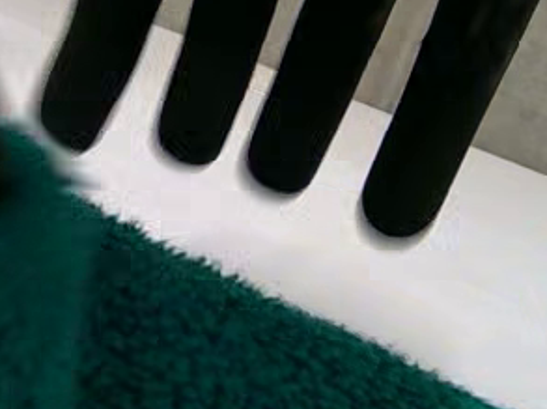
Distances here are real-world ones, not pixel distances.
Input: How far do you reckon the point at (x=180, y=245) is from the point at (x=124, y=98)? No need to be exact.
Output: Somewhere around 17 cm.
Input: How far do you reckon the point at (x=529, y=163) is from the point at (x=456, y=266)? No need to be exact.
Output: Somewhere around 26 cm.
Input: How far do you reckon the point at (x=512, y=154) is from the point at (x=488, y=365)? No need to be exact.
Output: Somewhere around 33 cm.
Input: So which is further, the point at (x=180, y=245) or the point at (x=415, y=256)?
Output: The point at (x=415, y=256) is further away.
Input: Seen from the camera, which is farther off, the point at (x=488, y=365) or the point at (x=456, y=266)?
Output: That would be the point at (x=456, y=266).
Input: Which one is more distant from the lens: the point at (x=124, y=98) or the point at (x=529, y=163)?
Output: The point at (x=529, y=163).
